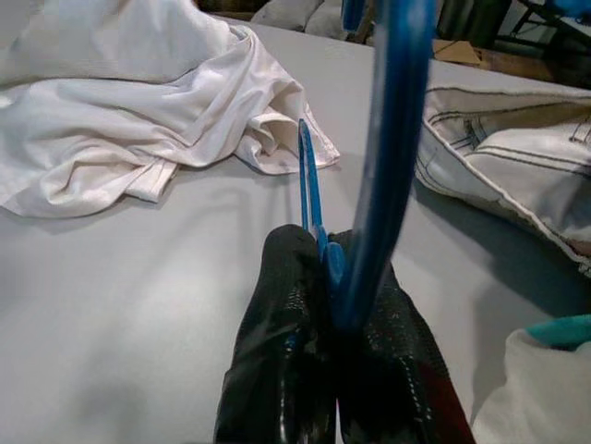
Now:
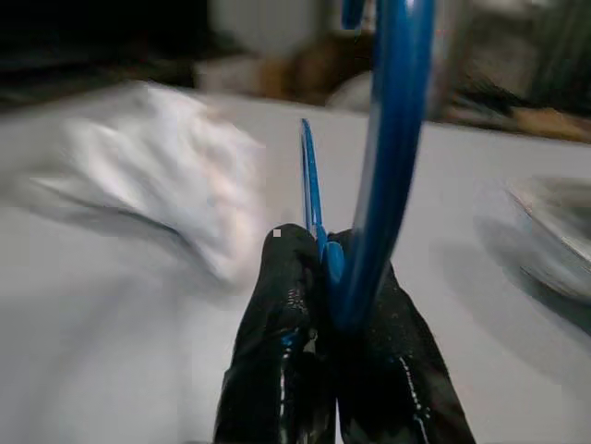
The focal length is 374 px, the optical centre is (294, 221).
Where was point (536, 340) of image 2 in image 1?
[414, 235]
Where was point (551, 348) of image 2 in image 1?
[425, 241]
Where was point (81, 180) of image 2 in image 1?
out of view
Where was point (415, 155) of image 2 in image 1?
on the gripper
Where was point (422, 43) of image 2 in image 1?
on the gripper
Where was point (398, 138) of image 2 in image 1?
on the gripper
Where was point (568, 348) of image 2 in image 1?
[439, 240]
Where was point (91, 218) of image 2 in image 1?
out of view
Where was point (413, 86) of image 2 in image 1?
on the gripper
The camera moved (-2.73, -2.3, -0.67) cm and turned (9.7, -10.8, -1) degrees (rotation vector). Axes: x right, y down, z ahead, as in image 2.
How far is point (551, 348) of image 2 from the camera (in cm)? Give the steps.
Same point in image 1: (425, 241)
Lens distortion: small
Without the rotation = (425, 241) rotated by (-9.7, 10.8, 1) degrees = (515, 314)
Disparity in x = 515 - 551 = -36 px
Pixels from centre = 515 - 294 = 221 px
Depth = (focal length · move right - pixels from centre · move ahead) / disparity = (374 · (-2.73) - 221 · (-0.67)) / (-36) = (-1021.02 - (-148.07)) / (-36) = -872.95 / (-36) = 24.2 cm
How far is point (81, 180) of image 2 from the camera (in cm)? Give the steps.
Same point in image 1: out of view, so can't triangulate
Estimated depth ≈ 34.1 cm
